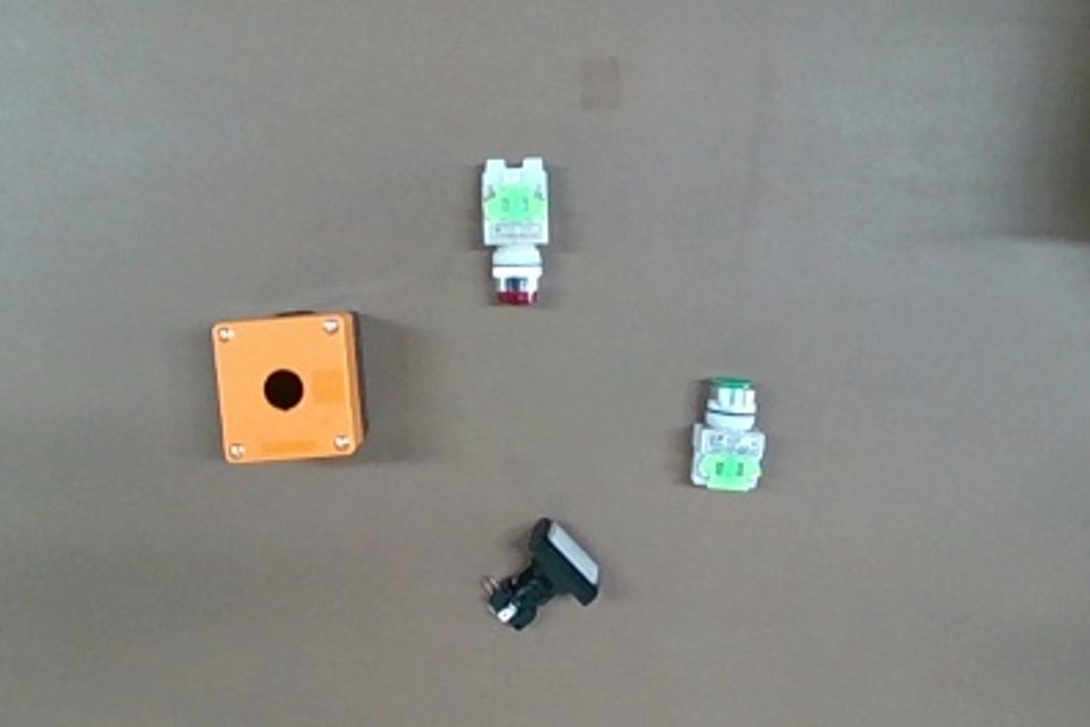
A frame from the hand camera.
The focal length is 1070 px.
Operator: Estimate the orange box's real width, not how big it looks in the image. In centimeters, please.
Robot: Approximately 7.6 centimeters.
